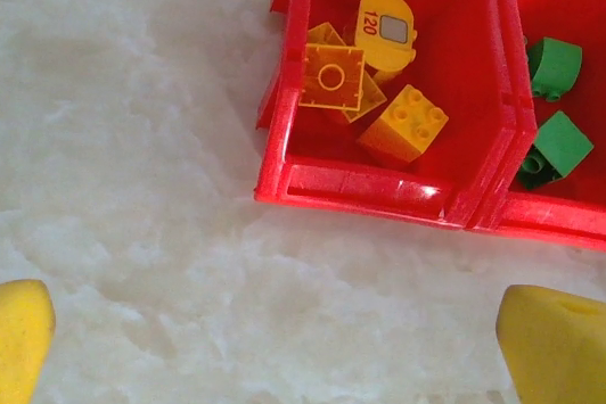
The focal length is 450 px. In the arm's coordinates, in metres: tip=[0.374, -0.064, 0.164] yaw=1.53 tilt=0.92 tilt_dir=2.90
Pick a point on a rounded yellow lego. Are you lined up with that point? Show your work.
Rounded yellow lego: at (386, 33)
Going straight down, the gripper lands at: (197, 331)
Gap right in the image ≈ 0.101 m
Gap up in the image ≈ 0.175 m
Image right, in the arm's axes = (cos(yaw), sin(yaw)) = (cos(1.53), sin(1.53)) = (0.041, 0.999)
Image up, in the arm's axes = (-sin(yaw), cos(yaw)) = (-0.999, 0.041)
Move = gap right × image right + gap up × image up = 0.101 × (0.041, 0.999) + 0.175 × (-0.999, 0.041) = (-0.171, 0.108) m
Target = tip + move = (0.374, -0.064) + (-0.171, 0.108) = (0.203, 0.044) m
Distance to move = √((-0.171)² + 0.108²) = 0.202 m
Lined up (within 0.02 m)? 0.202 ≥ 0.02, so no
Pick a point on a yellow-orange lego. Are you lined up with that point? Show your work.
Yellow-orange lego: at (401, 133)
Going straight down, the gripper lands at: (197, 331)
Gap right in the image ≈ 0.101 m
Gap up in the image ≈ 0.103 m
Image right, in the arm's axes = (cos(yaw), sin(yaw)) = (cos(1.53), sin(1.53)) = (0.041, 0.999)
Image up, in the arm's axes = (-sin(yaw), cos(yaw)) = (-0.999, 0.041)
Move = gap right × image right + gap up × image up = 0.101 × (0.041, 0.999) + 0.103 × (-0.999, 0.041) = (-0.099, 0.105) m
Target = tip + move = (0.374, -0.064) + (-0.099, 0.105) = (0.275, 0.041) m
Distance to move = √((-0.099)² + 0.105²) = 0.144 m
Lined up (within 0.02 m)? 0.144 ≥ 0.02, so no
